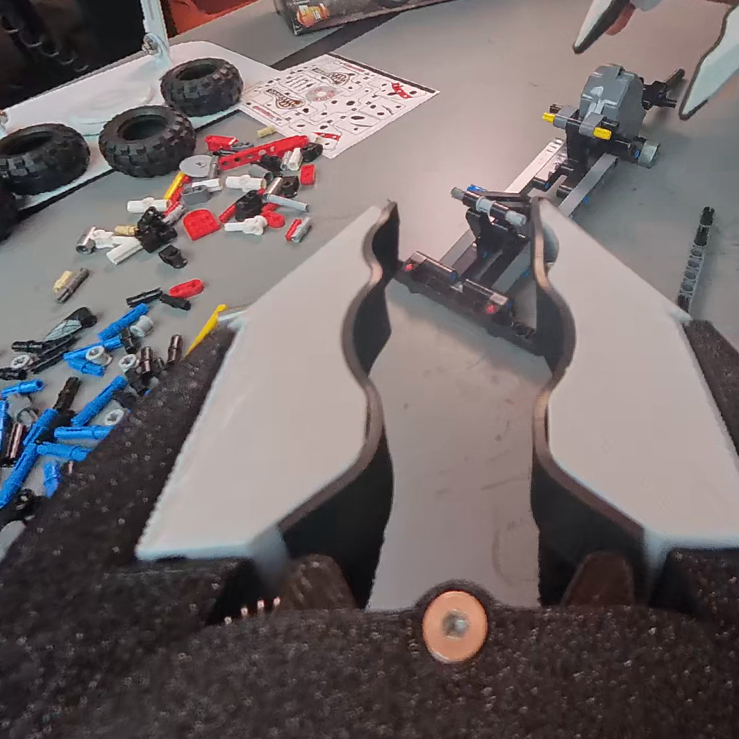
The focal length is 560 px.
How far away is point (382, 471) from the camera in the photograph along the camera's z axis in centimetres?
7.5

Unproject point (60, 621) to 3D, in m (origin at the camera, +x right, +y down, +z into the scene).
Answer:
(-0.029, 0.023, 0.068)

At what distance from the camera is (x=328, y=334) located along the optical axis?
0.096m

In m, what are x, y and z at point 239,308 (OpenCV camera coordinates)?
(-0.060, -0.033, 0.285)

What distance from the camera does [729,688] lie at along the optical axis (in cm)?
4.8

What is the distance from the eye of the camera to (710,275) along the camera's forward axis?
235mm

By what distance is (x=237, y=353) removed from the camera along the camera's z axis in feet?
0.311

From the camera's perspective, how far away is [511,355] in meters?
0.238

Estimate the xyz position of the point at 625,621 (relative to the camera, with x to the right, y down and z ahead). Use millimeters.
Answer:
(24, 23, 54)

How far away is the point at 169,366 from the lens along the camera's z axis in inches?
10.78

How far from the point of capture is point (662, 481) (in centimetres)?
6.7

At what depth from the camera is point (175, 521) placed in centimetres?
7.4
